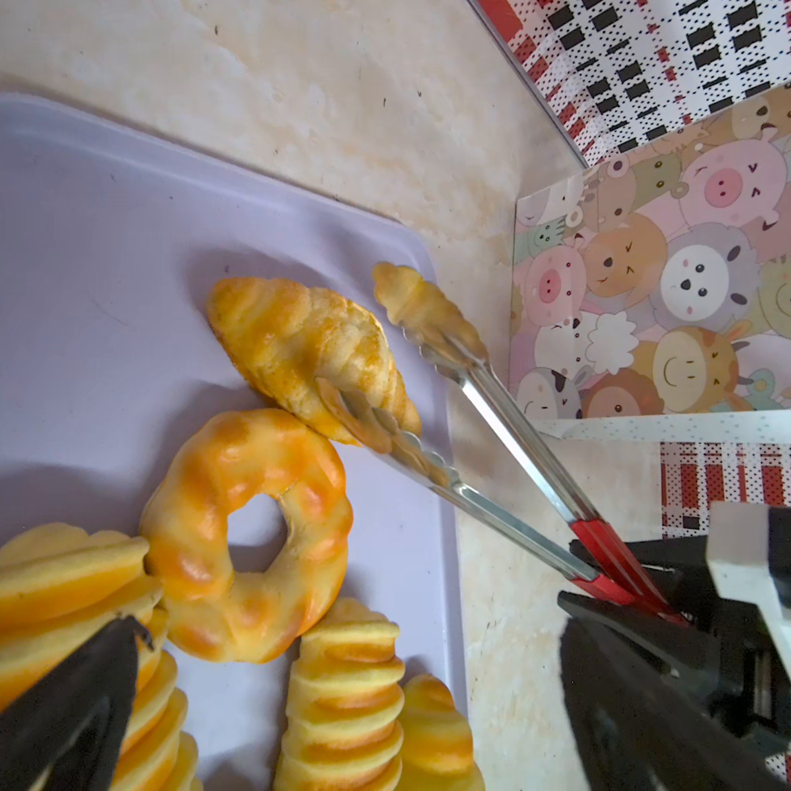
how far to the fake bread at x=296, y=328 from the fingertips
0.132 meters
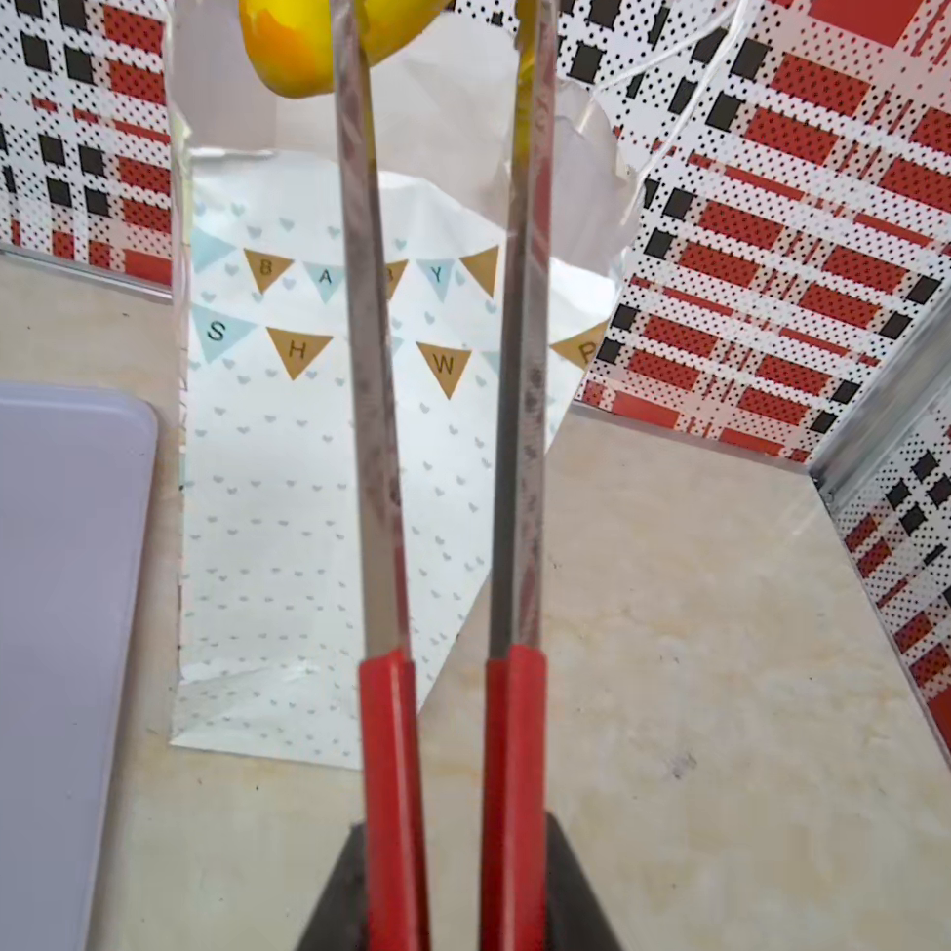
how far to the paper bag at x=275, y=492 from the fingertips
0.136 meters
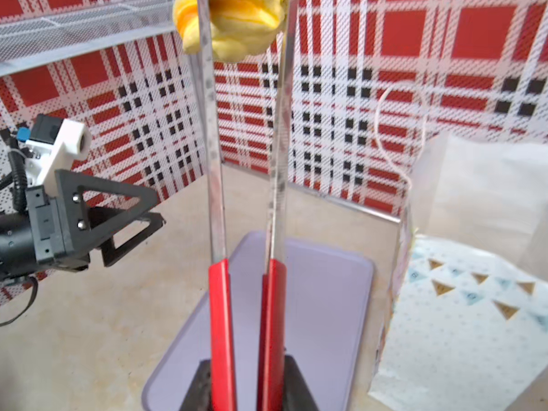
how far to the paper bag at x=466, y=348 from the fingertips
0.276 meters
